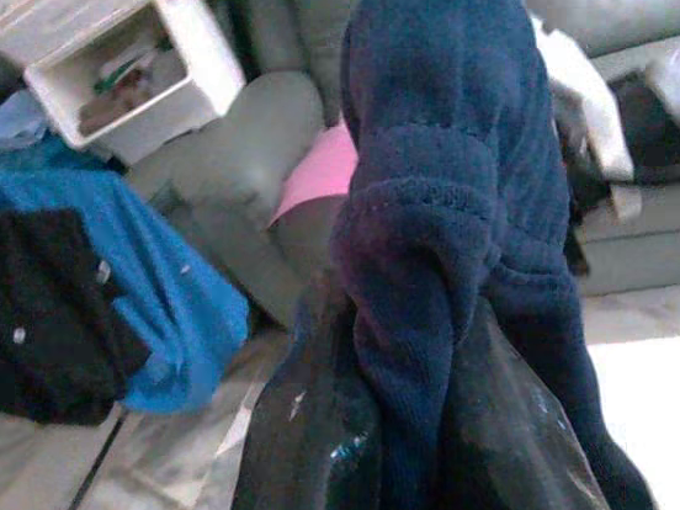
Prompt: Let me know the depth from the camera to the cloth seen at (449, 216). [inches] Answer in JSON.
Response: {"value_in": 2.4}

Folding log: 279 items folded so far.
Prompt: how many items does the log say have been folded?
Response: The log says 279 items have been folded.

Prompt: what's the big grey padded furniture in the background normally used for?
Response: sitting on

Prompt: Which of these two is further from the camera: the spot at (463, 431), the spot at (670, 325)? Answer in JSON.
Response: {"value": "spot at (670, 325)"}

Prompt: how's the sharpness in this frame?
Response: soft and a bit blurry

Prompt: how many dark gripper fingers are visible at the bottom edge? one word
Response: two

